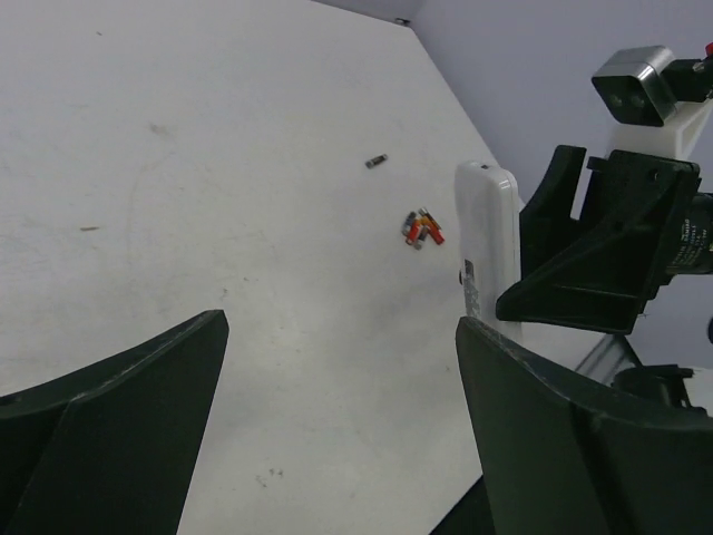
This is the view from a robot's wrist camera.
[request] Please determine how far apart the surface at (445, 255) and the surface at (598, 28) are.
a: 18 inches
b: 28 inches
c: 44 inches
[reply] a
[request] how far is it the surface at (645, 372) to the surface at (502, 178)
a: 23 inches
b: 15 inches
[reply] b
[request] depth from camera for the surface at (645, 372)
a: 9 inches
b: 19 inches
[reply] b
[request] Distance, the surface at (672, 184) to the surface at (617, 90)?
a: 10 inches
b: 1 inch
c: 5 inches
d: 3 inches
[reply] d
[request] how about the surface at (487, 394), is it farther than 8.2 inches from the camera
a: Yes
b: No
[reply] b
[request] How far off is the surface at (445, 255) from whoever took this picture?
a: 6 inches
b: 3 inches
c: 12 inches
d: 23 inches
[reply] d
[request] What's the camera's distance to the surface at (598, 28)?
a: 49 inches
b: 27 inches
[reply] b
